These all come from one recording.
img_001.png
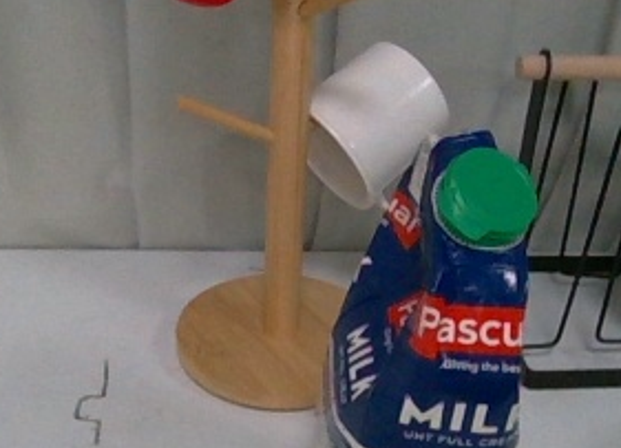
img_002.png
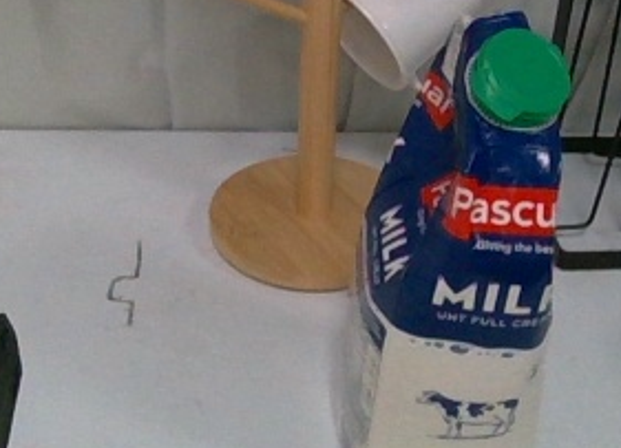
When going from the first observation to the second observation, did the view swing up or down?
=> down
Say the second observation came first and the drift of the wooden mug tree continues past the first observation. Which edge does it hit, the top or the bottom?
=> the bottom
